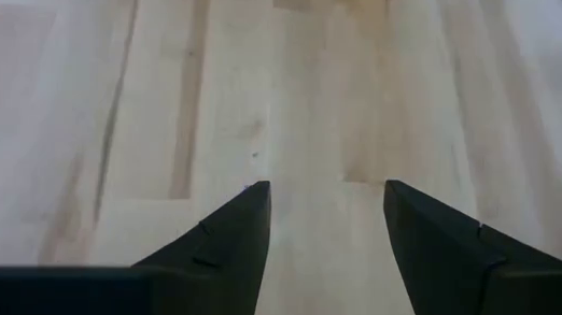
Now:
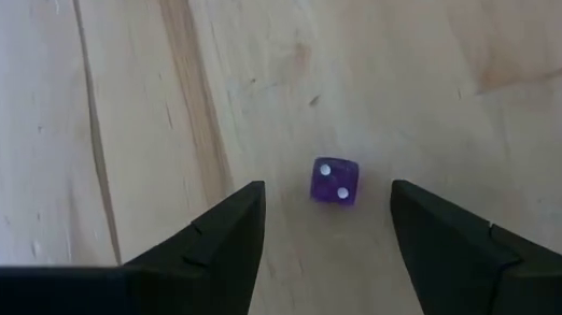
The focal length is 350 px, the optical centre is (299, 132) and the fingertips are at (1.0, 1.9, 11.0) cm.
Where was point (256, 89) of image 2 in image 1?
[224, 135]
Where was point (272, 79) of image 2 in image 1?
[236, 133]
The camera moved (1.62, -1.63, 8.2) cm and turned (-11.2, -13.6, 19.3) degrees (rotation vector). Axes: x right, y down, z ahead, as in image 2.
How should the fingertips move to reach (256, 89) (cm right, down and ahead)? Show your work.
Match in image 1: (224, 135)
Lens distortion: small
Corrected for the turn = (224, 135) rotated by (11.2, 13.6, -19.3) degrees = (300, 78)
Parallax in x = 300 − 256 = 44 px
Pixels from centre = 300 − 299 = 1 px
Depth = (focal length × move right − pixels from centre × move ahead) ÷ parallax = (350 × 1.62 − 1 × 8.2) ÷ 44 = (567 − 8.2) ÷ 44 = 558.8 ÷ 44 = 12.7 cm
Right of the camera = (x − centre x) × depth ÷ focal length = (256 − 299) × 12.7 ÷ 350 = -1.6 cm
Down from the camera = (y − centre y) × depth ÷ focal length = (89 − 132) × 12.7 ÷ 350 = -1.6 cm
Offset = (right, down, depth) − fingertips = (-1.6, -1.6, 12.7) − (1.0, 1.9, 11.0) = (-2.6, -3.5, 1.7) cm
Between the fingers? no
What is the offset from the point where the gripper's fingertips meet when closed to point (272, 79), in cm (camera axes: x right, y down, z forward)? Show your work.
Match in image 1: (236, 133)
Lens distortion: small
Corrected for the turn = (236, 133) rotated by (11.2, 13.6, -19.3) degrees = (310, 72)
Parallax in x = 310 − 272 = 38 px
Pixels from centre = 310 − 299 = 11 px
Depth = (focal length × move right − pixels from centre × move ahead) ÷ parallax = (350 × 1.62 − 11 × 8.2) ÷ 38 = (567 − 90.2) ÷ 38 = 476.8 ÷ 38 = 12.5 cm
Right of the camera = (x − centre x) × depth ÷ focal length = (272 − 299) × 12.5 ÷ 350 = -1.0 cm
Down from the camera = (y − centre y) × depth ÷ focal length = (79 − 132) × 12.5 ÷ 350 = -1.9 cm
Offset = (right, down, depth) − fingertips = (-1.0, -1.9, 12.5) − (1.0, 1.9, 11.0) = (-2.0, -3.8, 1.5) cm
Between the fingers? no
